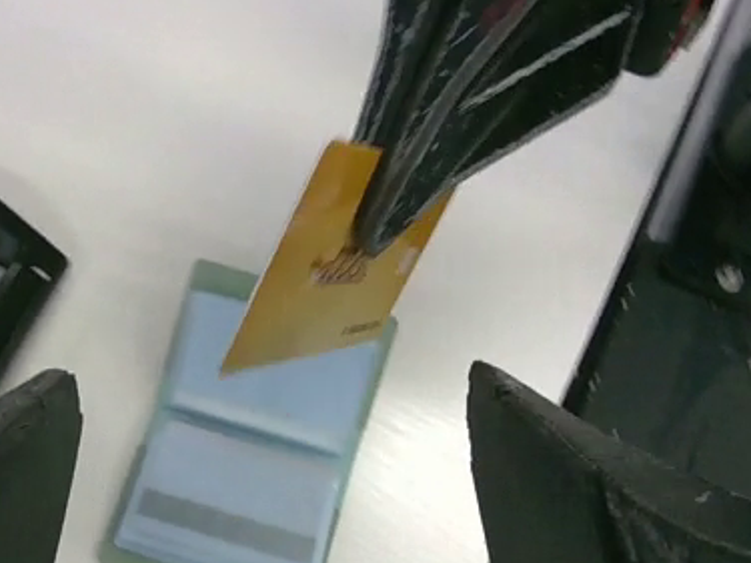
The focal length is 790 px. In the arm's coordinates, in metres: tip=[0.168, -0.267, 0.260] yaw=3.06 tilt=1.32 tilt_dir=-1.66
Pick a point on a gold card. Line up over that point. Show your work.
Gold card: at (317, 277)
Spot straight below the gripper: (248, 546)
Offset right in the picture ≈ 0.012 m
Offset up in the picture ≈ 0.031 m
Picture right, in the arm's axes = (cos(yaw), sin(yaw)) = (cos(3.06), sin(3.06)) = (-0.997, 0.082)
Picture up, in the arm's axes = (-sin(yaw), cos(yaw)) = (-0.082, -0.997)
Move = offset right · picture right + offset up · picture up = 0.012 · (-0.997, 0.082) + 0.031 · (-0.082, -0.997) = (-0.015, -0.030) m
Goal = tip + move = (0.168, -0.267) + (-0.015, -0.030) = (0.153, -0.297) m
Distance to move = √((-0.015)² + (-0.030)²) = 0.034 m
Lined up already (within 0.02 m)? 0.034 ≥ 0.02, so no
